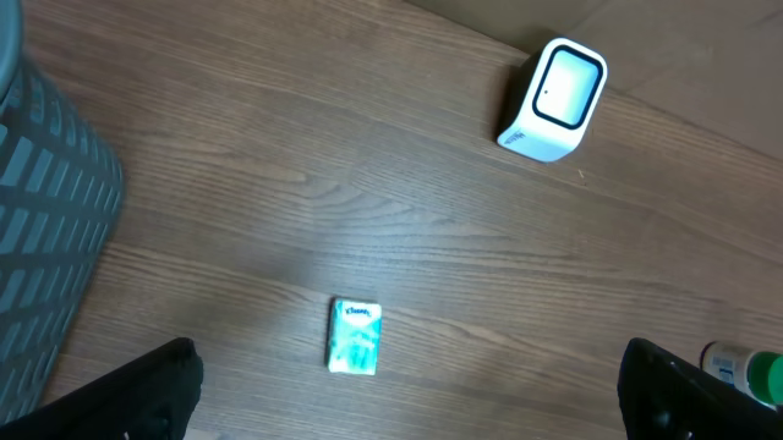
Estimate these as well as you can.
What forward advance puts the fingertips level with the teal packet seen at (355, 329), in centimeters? Around 25.5 centimeters to go.
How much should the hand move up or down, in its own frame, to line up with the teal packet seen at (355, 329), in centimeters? Shift 21.4 centimeters down.
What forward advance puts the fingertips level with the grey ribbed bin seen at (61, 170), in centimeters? Around 16.4 centimeters to go.
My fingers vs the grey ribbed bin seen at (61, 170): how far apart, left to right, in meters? My estimate is 0.207 meters to the left.
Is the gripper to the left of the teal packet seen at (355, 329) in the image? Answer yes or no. No.
